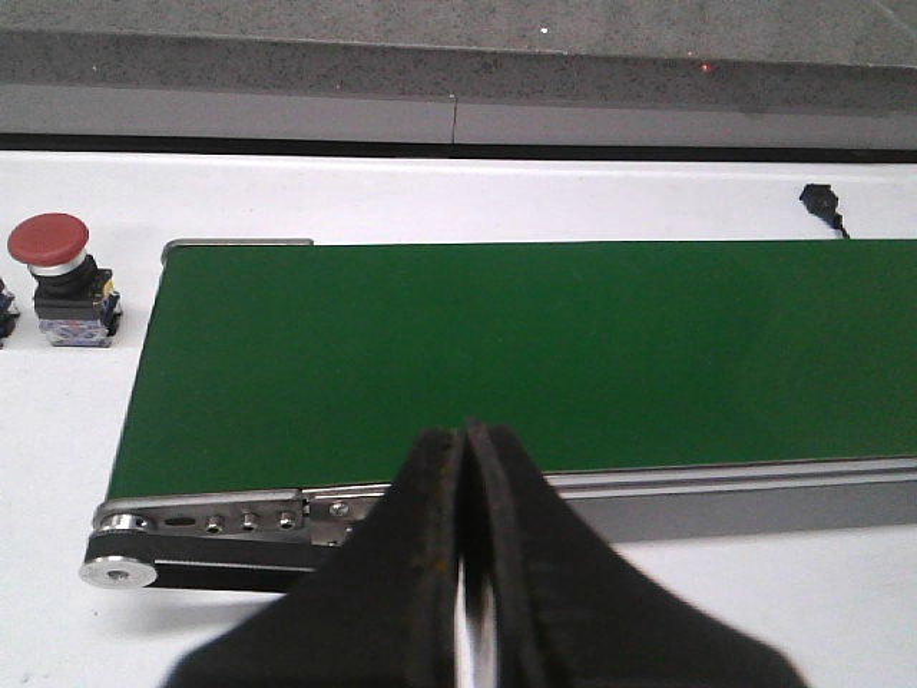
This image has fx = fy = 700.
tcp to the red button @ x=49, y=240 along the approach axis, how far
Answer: 26.8 cm.
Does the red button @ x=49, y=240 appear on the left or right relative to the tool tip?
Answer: Left.
